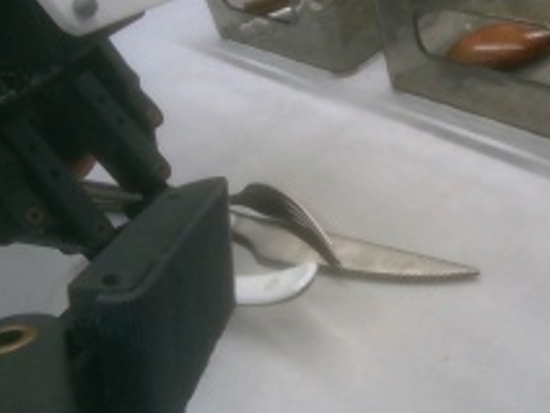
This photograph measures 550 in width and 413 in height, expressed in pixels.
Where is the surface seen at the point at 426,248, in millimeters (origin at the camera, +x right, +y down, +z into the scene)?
(65, 18, 235)

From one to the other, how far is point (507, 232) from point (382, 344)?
2.85 inches

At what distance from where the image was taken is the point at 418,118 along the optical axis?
30.4cm

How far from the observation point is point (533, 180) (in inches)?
9.59

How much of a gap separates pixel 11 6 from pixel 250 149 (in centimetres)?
17.9

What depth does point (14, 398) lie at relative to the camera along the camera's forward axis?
0.06 meters

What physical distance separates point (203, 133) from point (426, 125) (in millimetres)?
138

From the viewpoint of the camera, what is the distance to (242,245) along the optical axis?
27.1 cm

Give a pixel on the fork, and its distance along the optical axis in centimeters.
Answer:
(291,214), 26.0 centimeters

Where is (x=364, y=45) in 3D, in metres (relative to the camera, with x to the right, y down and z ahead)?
(0.057, -0.104, 0.354)

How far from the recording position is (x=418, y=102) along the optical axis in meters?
0.31

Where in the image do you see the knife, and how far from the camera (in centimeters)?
(403, 261), 23.0 centimeters

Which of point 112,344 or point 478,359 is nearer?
point 112,344

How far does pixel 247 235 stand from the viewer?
271mm

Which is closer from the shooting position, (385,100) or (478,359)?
(478,359)

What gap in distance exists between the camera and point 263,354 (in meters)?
0.22

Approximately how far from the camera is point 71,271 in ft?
0.97
